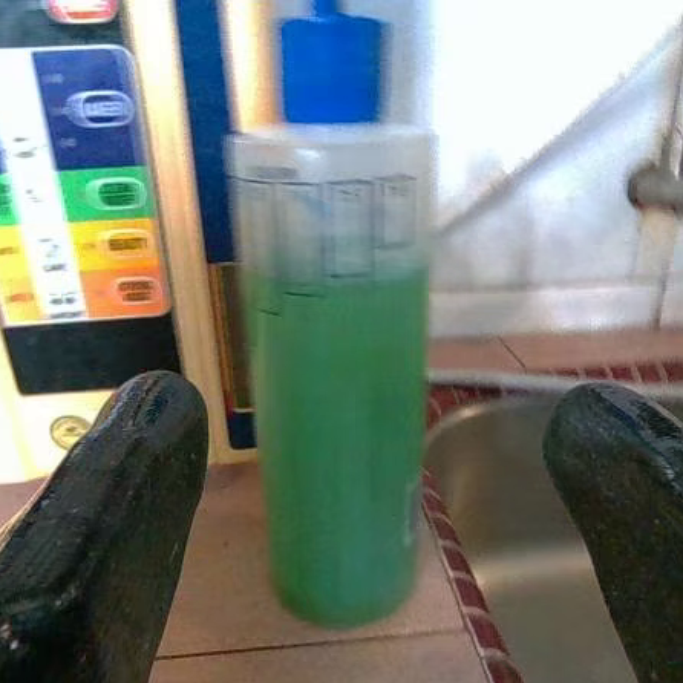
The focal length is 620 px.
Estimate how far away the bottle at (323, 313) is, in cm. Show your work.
True size ~ 5.5 cm
Edge pixels: (247, 313), (426, 313)
Size in the image = 426 - 247 = 179 px
Depth = focal length * true size / size in the image = 620 * 5.5 / 179 = 19.1 cm
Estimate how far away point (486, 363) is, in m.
0.440
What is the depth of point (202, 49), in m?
0.211
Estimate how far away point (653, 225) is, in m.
0.458
